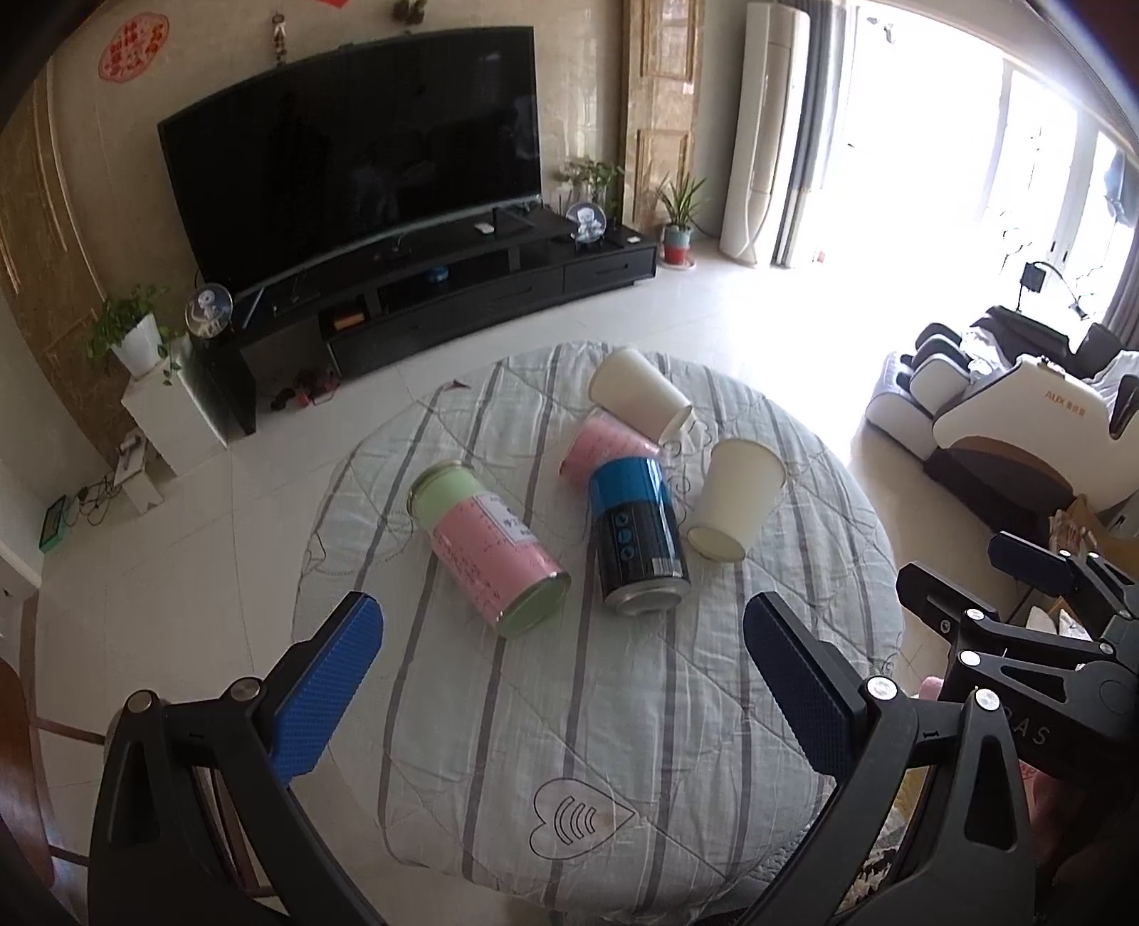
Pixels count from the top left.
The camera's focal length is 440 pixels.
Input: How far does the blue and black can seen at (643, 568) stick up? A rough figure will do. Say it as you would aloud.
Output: six centimetres
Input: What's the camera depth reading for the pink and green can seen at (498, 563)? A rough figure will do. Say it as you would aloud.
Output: twenty-nine centimetres
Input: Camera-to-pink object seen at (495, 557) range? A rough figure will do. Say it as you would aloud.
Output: twenty-nine centimetres
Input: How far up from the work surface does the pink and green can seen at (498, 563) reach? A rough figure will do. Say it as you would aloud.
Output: six centimetres
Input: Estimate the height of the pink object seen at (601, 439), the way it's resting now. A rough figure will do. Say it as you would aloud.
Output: six centimetres
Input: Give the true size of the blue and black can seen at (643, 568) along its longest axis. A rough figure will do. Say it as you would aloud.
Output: twelve centimetres
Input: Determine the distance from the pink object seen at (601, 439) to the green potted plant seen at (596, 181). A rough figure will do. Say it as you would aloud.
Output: two hundred eight centimetres
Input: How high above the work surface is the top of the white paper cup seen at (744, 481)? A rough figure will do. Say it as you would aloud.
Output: six centimetres
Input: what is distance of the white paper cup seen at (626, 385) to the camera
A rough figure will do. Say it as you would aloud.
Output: forty-two centimetres
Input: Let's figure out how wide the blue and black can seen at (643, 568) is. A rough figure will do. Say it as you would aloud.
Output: six centimetres
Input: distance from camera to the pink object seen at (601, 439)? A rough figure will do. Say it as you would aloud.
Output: thirty-seven centimetres
